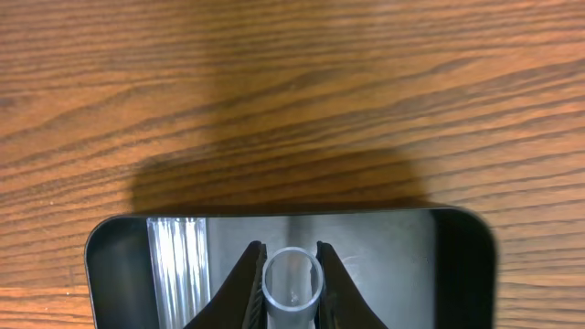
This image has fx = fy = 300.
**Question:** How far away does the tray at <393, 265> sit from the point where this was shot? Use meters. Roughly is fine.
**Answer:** About 0.17 meters

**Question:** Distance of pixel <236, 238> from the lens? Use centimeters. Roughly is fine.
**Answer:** About 18 centimeters

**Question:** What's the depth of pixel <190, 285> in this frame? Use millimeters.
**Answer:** About 183 millimeters

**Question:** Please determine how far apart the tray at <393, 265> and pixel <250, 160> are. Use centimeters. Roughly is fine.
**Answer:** About 10 centimeters

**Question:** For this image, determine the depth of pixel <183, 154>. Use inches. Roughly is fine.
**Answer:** About 7 inches

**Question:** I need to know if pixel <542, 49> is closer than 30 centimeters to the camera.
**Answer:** Yes

